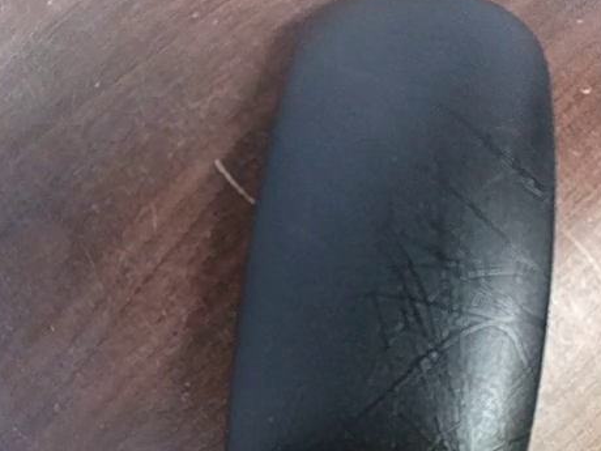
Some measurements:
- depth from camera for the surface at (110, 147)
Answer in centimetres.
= 12.0
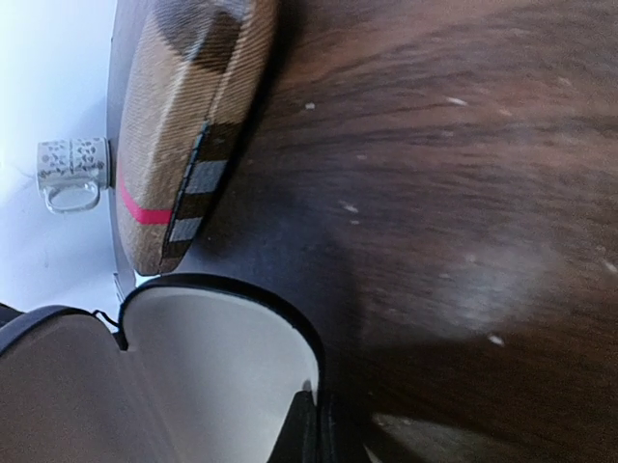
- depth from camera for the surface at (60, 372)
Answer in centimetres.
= 7.5
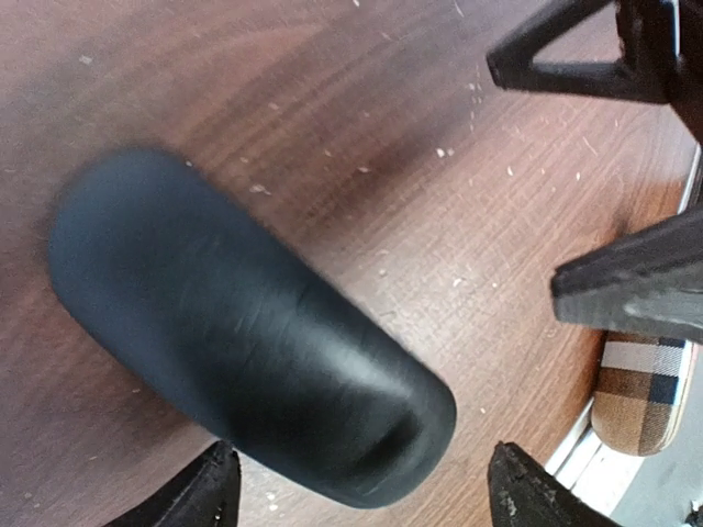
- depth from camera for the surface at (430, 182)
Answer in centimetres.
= 16.3
